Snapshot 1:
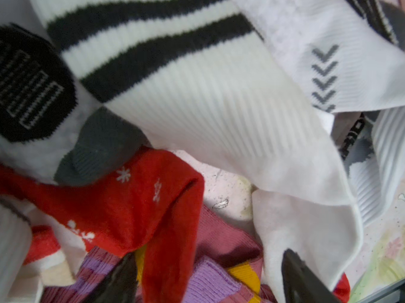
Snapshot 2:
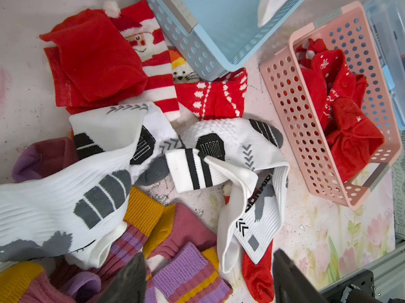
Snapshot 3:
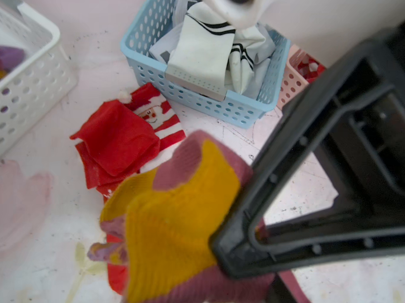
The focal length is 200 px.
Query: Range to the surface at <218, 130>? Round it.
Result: about 13 inches
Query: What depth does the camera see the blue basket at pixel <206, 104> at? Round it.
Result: about 12 inches
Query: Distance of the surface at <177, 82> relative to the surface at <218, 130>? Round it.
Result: about 4 inches
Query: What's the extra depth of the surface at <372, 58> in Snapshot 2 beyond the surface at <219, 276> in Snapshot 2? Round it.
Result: about 3 inches
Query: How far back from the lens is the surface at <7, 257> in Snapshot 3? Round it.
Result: about 9 inches
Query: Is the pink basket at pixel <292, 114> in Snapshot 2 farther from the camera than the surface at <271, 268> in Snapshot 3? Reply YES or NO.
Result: YES
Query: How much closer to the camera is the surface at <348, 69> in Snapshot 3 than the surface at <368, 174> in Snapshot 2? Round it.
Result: 13 inches
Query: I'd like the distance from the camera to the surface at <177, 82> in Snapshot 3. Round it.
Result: about 10 inches
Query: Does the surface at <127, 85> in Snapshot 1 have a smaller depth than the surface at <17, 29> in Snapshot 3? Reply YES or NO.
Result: YES
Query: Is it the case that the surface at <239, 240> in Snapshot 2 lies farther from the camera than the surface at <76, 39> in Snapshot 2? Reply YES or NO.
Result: YES
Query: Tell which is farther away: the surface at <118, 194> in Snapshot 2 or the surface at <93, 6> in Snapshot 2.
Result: the surface at <93, 6> in Snapshot 2
